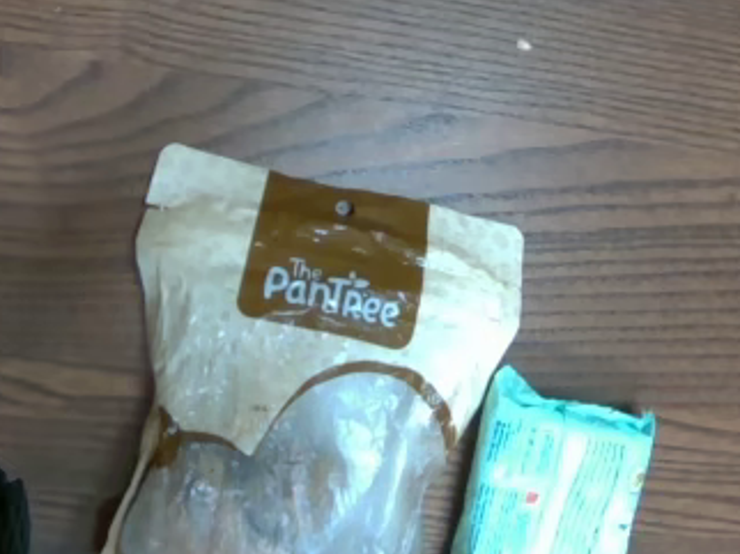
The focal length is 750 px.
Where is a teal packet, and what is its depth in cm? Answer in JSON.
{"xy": [550, 516], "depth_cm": 30.8}
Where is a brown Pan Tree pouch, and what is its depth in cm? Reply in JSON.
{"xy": [322, 414], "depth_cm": 28.4}
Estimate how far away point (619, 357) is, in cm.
33.8
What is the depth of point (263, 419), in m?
0.28
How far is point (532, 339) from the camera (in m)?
0.33
